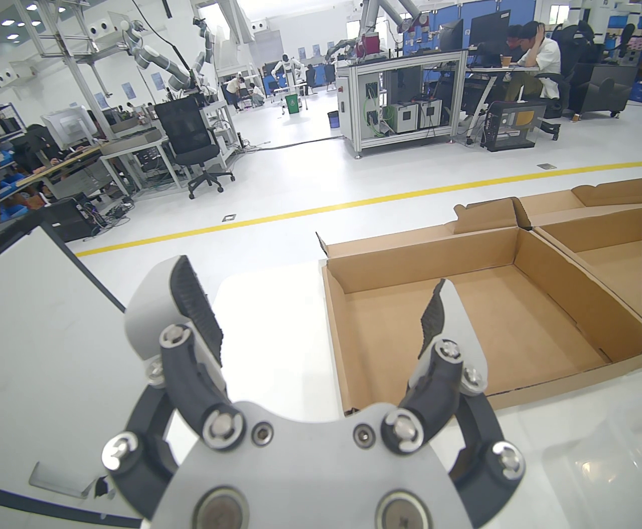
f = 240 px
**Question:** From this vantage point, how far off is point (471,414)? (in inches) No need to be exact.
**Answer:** Around 3 in.

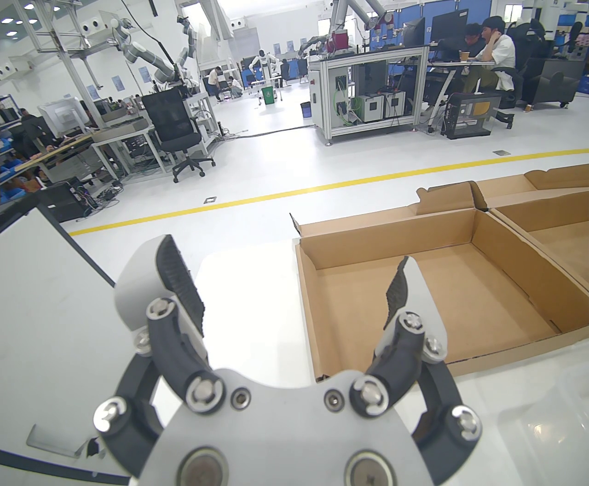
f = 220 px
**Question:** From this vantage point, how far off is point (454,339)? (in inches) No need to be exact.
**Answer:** Around 11 in.

